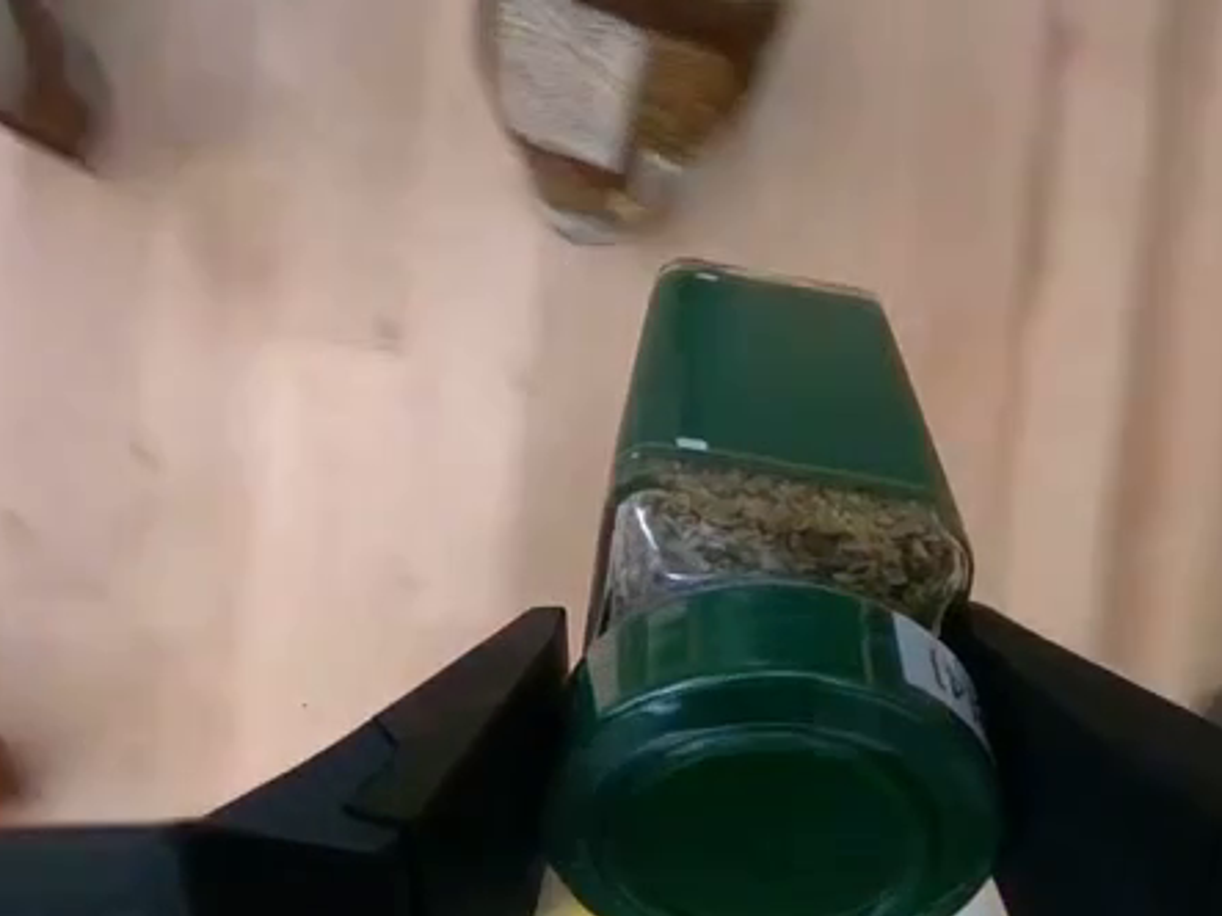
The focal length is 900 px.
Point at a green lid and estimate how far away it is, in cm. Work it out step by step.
Position in the image: (773, 812)
Endpoints: (558, 776), (991, 776)
Apparent size = 991 - 558 = 433 px
Real size ~ 3.9 cm
Depth = focal length * real size / apparent size = 900 * 3.9 / 433 = 8.1 cm
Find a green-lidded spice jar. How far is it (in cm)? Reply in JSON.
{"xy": [776, 525], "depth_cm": 9.6}
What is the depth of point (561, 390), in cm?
33.8
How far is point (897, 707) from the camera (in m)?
0.08
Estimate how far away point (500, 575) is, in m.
0.34
